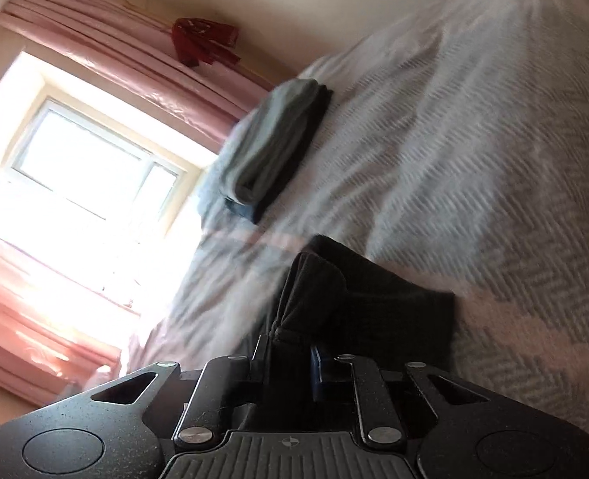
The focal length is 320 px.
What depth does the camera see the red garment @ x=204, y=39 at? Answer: The red garment @ x=204, y=39 lies at roughly 176.4 centimetres from the camera.
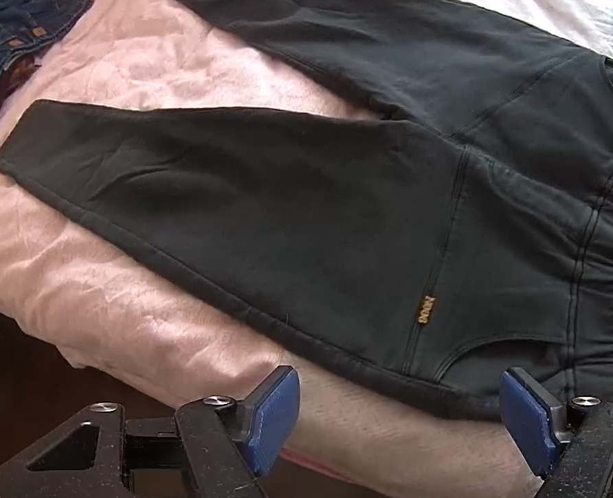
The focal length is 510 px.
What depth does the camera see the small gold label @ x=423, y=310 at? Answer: The small gold label @ x=423, y=310 lies at roughly 39.7 centimetres from the camera.
